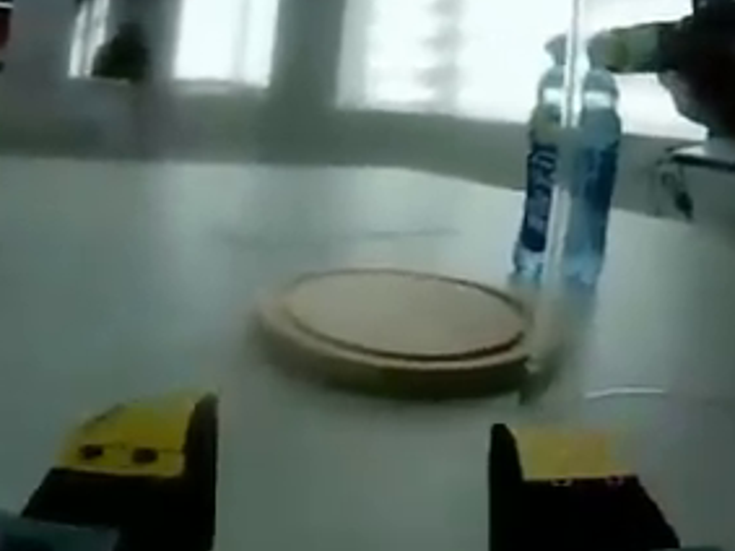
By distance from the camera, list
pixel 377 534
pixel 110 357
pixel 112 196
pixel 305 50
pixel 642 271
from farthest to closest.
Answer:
pixel 305 50, pixel 112 196, pixel 642 271, pixel 110 357, pixel 377 534

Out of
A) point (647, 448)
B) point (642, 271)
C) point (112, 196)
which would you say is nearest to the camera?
point (647, 448)

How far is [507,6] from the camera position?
1598mm

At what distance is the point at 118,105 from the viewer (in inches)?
39.13

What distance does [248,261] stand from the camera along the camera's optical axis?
1.468ft

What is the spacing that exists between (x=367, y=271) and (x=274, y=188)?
519mm

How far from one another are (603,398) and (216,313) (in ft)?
0.741

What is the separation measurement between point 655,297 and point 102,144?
997 mm

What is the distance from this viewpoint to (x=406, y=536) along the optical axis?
0.160 metres

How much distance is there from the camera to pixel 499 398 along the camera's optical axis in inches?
10.04

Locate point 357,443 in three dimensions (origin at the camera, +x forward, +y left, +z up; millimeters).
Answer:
(213, 4, -67)

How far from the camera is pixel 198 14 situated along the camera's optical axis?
11.368 feet

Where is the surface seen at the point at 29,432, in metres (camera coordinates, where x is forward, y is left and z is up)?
(0.175, 0.126, -0.066)

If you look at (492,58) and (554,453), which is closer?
(554,453)

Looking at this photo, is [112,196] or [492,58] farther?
[492,58]

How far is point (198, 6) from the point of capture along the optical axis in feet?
11.368

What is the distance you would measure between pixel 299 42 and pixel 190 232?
228.2 centimetres

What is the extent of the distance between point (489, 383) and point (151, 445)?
0.652 feet

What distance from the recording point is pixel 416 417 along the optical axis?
0.236 m

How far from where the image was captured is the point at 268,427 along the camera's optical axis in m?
0.216

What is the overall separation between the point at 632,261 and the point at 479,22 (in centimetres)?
142.1

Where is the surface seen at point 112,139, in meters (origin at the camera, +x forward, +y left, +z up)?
(0.998, 0.515, 0.257)

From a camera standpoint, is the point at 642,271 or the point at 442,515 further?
the point at 642,271
